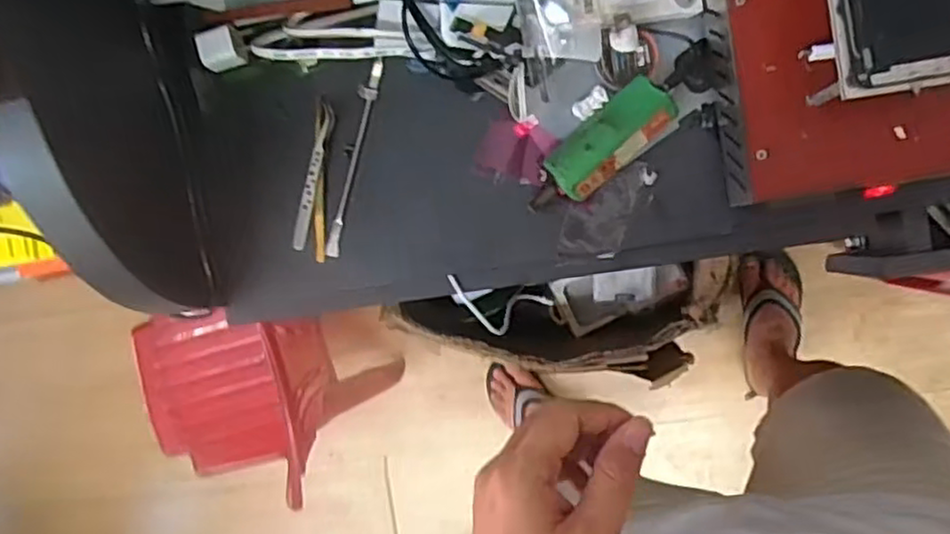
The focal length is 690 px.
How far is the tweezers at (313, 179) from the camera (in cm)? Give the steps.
Opposite edges: (327, 101), (315, 259)
Physical span across the line of sight ≈ 12.7 cm
Span in the image = √((327 - 315)² + (259 - 101)²) = 158 px
Distance from the camera = focal length × physical span / span in the image = 690 × 12.7 / 158 = 55.5 cm
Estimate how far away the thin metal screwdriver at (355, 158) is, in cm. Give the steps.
Opposite edges: (376, 58), (329, 257)
Physical span across the line of sight ≈ 16.4 cm
Span in the image = √((376 - 329)² + (257 - 58)²) = 204 px
Distance from the camera = focal length × physical span / span in the image = 690 × 16.4 / 204 = 55.5 cm
